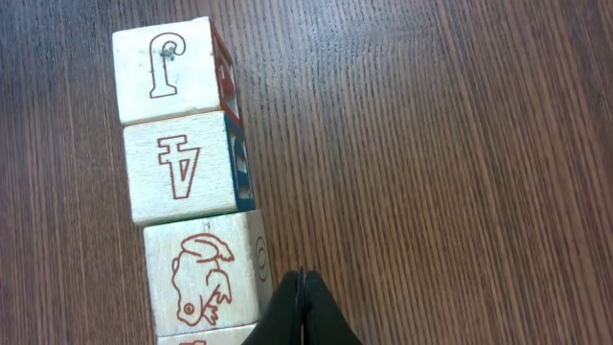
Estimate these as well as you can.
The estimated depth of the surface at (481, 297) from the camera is 11 centimetres.
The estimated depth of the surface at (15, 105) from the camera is 12 centimetres.
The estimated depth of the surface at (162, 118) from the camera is 9 centimetres.
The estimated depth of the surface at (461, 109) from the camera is 12 centimetres.
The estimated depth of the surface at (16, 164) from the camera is 12 centimetres.
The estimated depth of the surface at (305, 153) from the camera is 12 centimetres.
